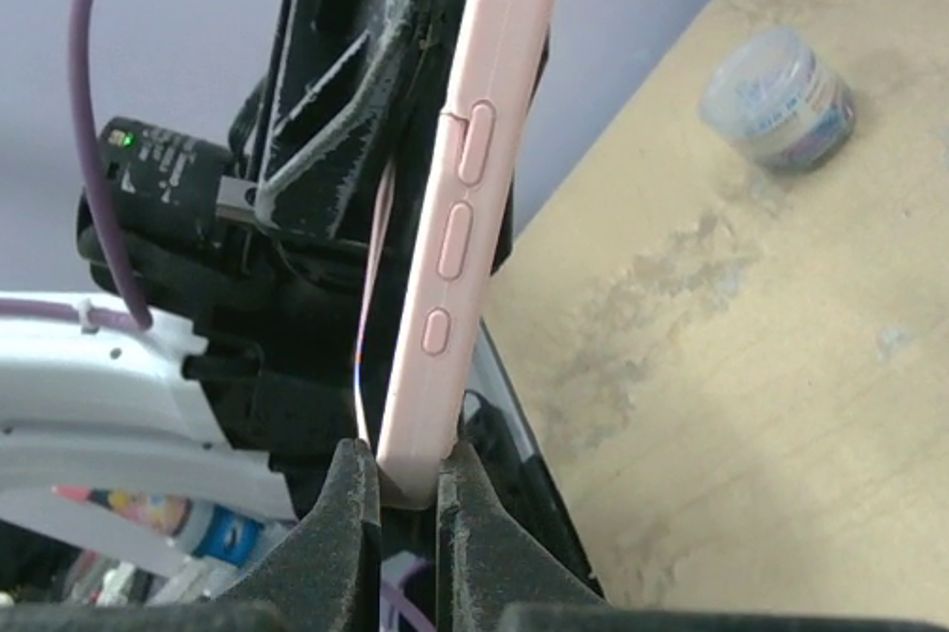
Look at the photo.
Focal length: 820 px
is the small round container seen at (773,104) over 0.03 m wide Yes.
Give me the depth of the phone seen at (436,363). 0.126 m.
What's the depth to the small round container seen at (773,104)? 0.398 m.
